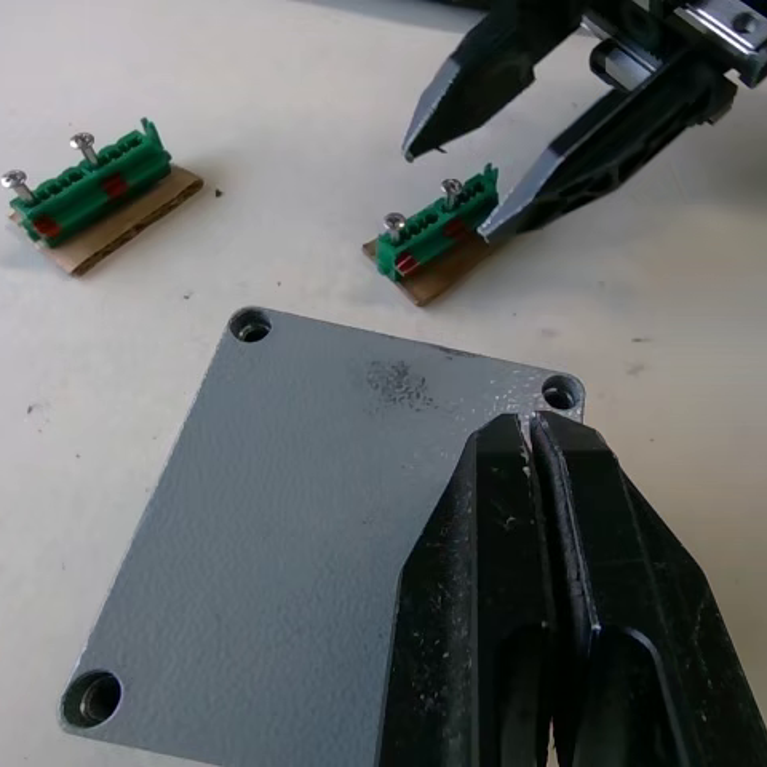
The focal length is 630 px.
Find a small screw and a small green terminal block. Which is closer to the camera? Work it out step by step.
Small screw: pixel (11, 179), depth ≈ 17.2 cm
Small green terminal block: pixel (421, 238), depth ≈ 19.3 cm
Depths: 17.2 < 19.3
Closer: small screw
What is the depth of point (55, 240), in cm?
18.4
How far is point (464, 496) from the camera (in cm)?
7.7
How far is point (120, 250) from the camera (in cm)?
19.5
